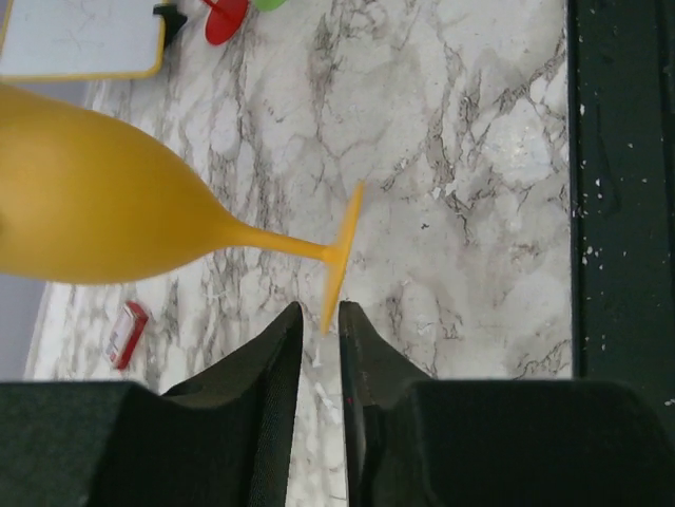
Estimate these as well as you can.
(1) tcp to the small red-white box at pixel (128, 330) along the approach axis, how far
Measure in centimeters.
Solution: 15.3 centimeters
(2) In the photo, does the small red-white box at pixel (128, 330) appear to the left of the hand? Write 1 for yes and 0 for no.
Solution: 1
